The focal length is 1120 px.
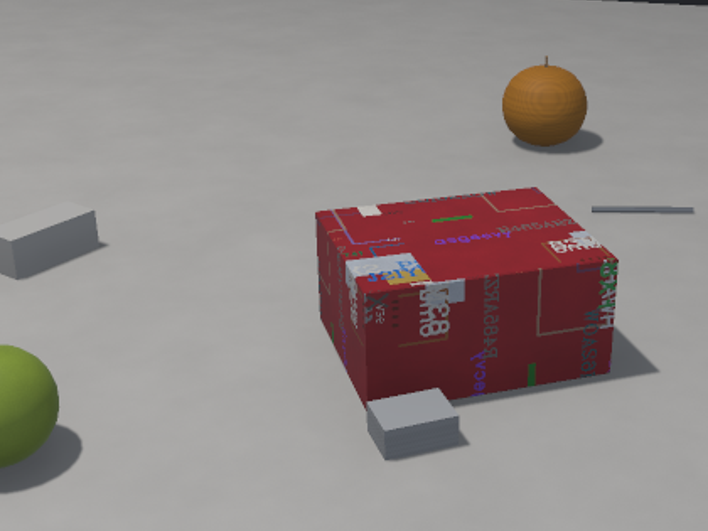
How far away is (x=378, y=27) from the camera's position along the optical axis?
1.434m

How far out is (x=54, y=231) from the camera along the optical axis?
30.52 inches

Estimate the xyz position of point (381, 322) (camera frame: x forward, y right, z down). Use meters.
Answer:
(0.573, 0.014, 0.029)

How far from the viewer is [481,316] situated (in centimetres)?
58.6

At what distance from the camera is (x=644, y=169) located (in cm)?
93.0

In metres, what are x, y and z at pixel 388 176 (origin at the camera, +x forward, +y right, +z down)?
(0.928, 0.029, -0.074)

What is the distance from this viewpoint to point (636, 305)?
699 mm

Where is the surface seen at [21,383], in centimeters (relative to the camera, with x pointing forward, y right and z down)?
(54.2, -15.4, 5.5)

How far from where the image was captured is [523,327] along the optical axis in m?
0.596

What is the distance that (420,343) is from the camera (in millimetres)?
584

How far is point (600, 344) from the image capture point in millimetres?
613

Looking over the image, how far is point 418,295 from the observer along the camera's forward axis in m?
0.572
